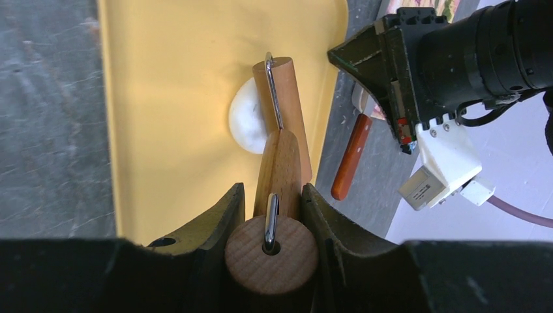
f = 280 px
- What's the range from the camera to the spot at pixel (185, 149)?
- It's about 22.1 centimetres away.
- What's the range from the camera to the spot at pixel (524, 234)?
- It's about 54.8 centimetres away.
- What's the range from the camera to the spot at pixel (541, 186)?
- It's about 53.1 centimetres away.
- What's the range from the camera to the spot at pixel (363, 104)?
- It's about 36.0 centimetres away.
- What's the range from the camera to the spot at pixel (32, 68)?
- It's about 14.4 centimetres away.
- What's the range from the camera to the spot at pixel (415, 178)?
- It's about 23.1 centimetres away.
